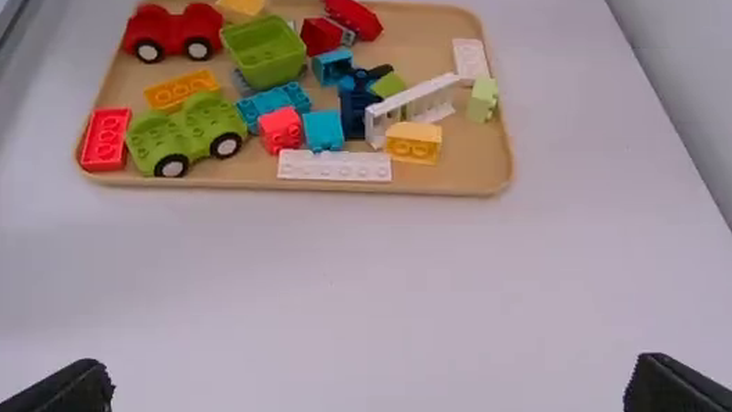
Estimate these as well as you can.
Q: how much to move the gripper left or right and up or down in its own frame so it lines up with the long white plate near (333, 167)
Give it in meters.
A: The alignment correction needed for the long white plate near (333, 167) in the gripper's own frame is 0.03m to the left and 0.11m down.
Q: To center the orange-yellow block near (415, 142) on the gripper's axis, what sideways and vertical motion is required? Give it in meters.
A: In the gripper's own frame, pointing the fingers straight at the orange-yellow block near (415, 142) calls for a shift of 0.04m to the right and 0.10m down.
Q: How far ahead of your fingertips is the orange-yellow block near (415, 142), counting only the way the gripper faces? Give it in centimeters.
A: Roughly 37cm ahead of the tips.
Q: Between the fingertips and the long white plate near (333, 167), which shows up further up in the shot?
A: In the shot, the long white plate near (333, 167) appears further up.
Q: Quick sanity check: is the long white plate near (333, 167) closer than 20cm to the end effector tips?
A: No
